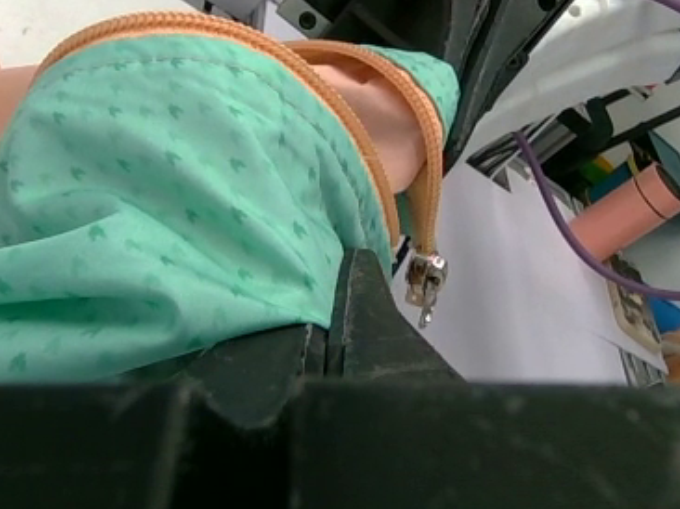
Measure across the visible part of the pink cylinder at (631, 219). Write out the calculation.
Real span ≈ 6.2 cm
Endpoints: (613, 192), (642, 235)
Span in the image = sqrt((642 - 613)^2 + (235 - 192)^2) = 52 px
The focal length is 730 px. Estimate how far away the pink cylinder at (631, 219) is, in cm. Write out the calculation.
Distance = focal length * real span / span in the image = 730 * 6.2 / 52 = 87.0 cm
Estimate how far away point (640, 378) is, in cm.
81.2
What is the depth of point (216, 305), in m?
0.094
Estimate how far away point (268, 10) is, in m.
0.714
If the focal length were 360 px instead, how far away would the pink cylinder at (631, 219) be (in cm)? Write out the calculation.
Distance = focal length * real span / span in the image = 360 * 6.2 / 52 = 42.9 cm
